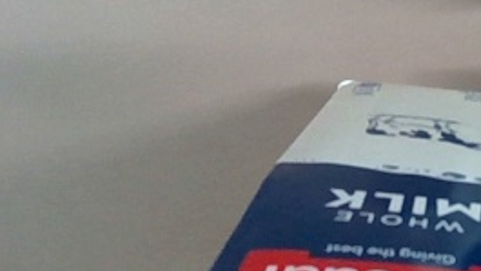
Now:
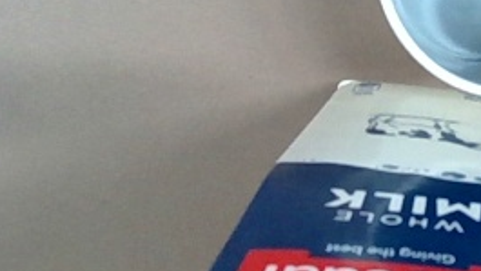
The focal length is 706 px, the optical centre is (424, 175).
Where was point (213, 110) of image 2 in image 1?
[349, 39]
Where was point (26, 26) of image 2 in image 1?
out of view
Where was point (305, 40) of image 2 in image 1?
out of view
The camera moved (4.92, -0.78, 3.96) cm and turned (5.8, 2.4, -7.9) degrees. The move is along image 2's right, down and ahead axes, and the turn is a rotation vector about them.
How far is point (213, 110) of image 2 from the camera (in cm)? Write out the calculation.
Same point in image 1: (349, 39)
Lens distortion: small
Without the rotation = (349, 39) rotated by (-5.8, -2.4, 7.9) degrees = (335, 100)
Disparity in x = 335 - 213 = 122 px
Pixels from centre = 335 - 424 = -89 px
Depth = (focal length * move right - pixels from centre * move ahead) / disparity = (706 * 4.92 - (-89) * 3.96) / 122 = (3473.52 - (-352.44)) / 122 = 3825.96 / 122 = 31.4 cm
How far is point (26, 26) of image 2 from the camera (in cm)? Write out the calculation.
Same point in image 1: out of view, so can't triangulate
Estimated depth ~ 30.1 cm
